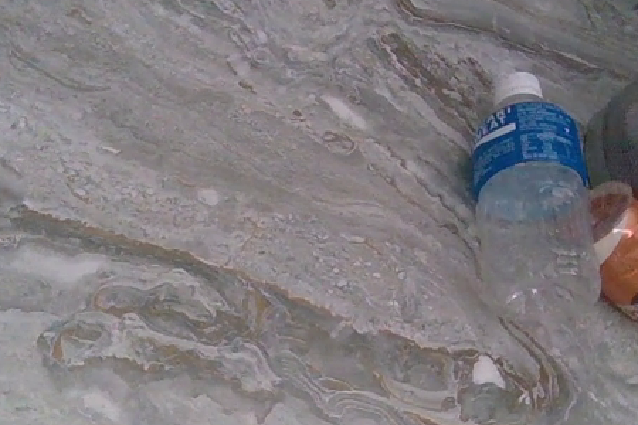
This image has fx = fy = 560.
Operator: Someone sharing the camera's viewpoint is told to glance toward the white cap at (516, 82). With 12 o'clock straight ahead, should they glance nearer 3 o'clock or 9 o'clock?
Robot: 3 o'clock
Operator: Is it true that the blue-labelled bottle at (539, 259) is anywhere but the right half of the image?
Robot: no
